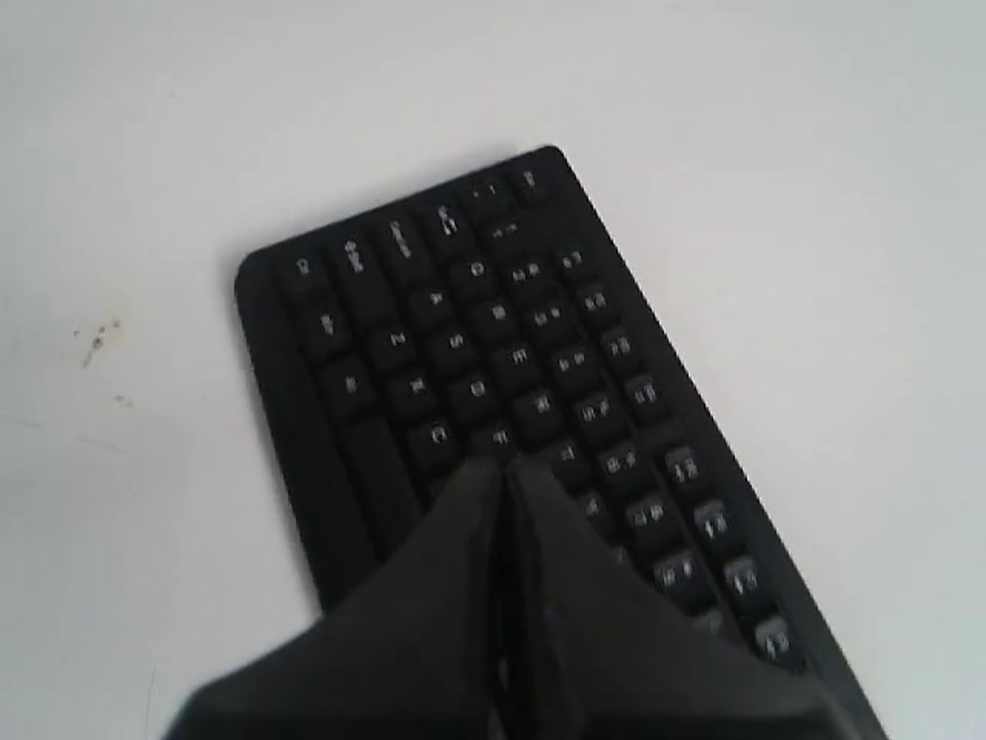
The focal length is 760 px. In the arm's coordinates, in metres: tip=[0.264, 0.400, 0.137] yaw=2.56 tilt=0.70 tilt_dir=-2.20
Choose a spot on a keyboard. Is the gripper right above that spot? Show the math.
Keyboard: at (470, 316)
Going straight down, the gripper lands at: (467, 583)
Error right in the image ≈ -0.001 m
Error up in the image ≈ 0.091 m
Image right, in the arm's axes = (cos(yaw), sin(yaw)) = (cos(2.56), sin(2.56)) = (-0.836, 0.549)
Image up, in the arm's axes = (-sin(yaw), cos(yaw)) = (-0.549, -0.836)
Move = error right × image right + error up × image up = -0.001 × (-0.836, 0.549) + 0.091 × (-0.549, -0.836) = (-0.049, -0.077) m
Goal = tip + move = (0.264, 0.400) + (-0.049, -0.077) = (0.215, 0.323) m
Distance to move = √((-0.049)² + (-0.077)²) = 0.091 m
Lined up (within 0.02 m)? 0.091 ≥ 0.02, so no
